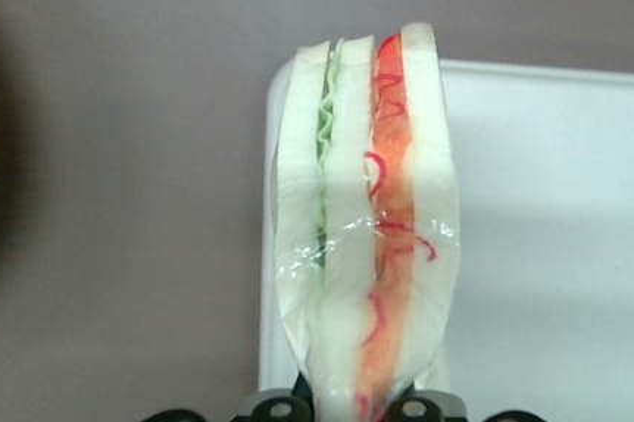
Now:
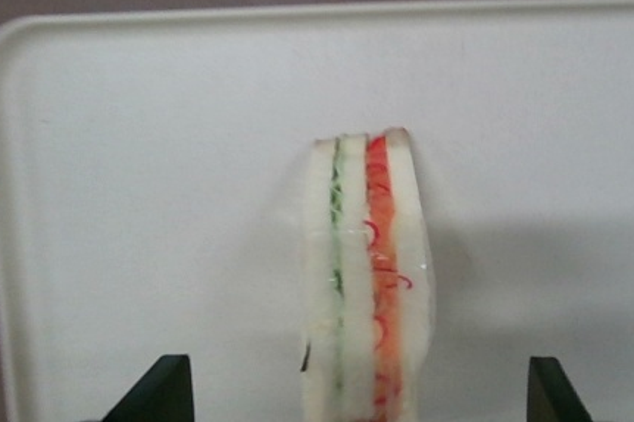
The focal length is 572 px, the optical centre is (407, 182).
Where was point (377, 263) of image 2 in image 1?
moved
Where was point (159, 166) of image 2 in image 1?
hidden
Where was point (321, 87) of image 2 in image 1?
[530, 129]
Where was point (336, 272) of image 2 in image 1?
moved
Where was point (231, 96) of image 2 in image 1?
[462, 128]
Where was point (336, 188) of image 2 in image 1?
moved
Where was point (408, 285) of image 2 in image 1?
moved
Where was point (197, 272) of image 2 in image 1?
hidden
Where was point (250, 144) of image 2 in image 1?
[471, 166]
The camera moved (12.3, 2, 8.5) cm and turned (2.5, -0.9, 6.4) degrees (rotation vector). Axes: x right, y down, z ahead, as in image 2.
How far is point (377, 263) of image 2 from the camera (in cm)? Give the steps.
In image 1: it moved, so can't triangulate
Depth by eye ≈ 23.0 cm
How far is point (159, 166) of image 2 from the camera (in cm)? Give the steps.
In image 1: hidden, so can't triangulate
Depth by eye ≈ 28.0 cm
